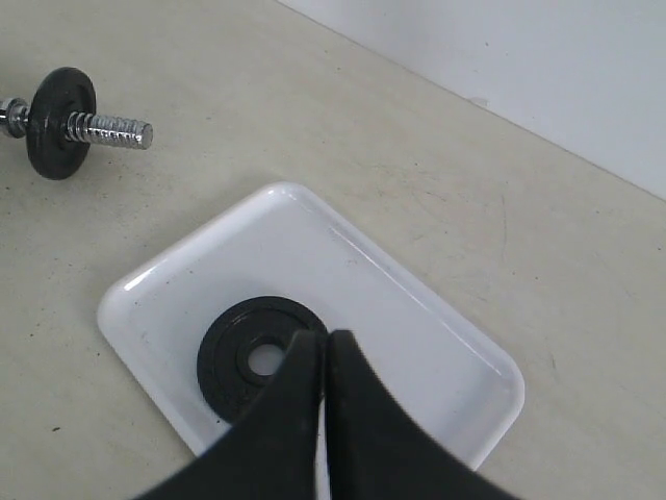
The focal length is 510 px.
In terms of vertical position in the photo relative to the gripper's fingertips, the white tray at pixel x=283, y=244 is further up.
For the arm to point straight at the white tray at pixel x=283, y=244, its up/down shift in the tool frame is 0.088 meters down.
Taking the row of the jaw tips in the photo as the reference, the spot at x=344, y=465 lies below it.
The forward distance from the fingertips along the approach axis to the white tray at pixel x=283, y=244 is 0.294 meters.
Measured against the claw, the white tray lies left.
